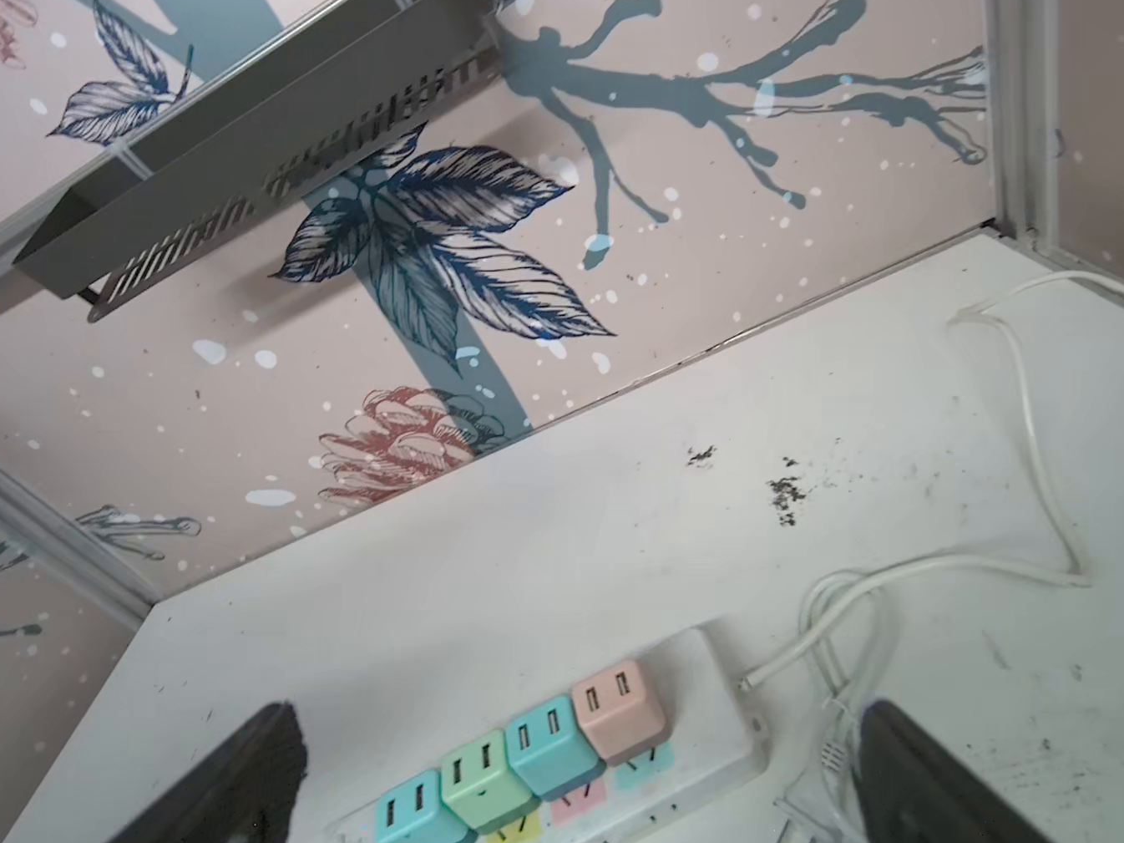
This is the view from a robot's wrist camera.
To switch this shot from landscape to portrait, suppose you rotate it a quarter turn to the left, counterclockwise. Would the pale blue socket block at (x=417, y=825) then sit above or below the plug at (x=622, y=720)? below
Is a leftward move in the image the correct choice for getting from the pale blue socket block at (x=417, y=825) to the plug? no
